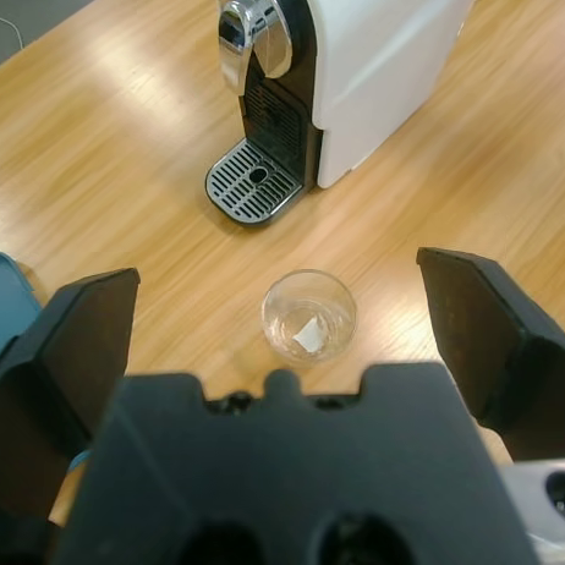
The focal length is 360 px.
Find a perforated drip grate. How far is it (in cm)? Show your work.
Pixel: (247, 185)
Endpoints: (220, 159), (279, 212)
Span in the image = √((279 - 220)² + (212 - 159)²) = 79 px
Physical span ≈ 8.4 cm
Depth = focal length · physical span / span in the image = 360 · 8.4 / 79 = 38.3 cm
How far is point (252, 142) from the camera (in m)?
0.375
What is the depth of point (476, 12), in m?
0.454
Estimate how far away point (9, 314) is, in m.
0.358
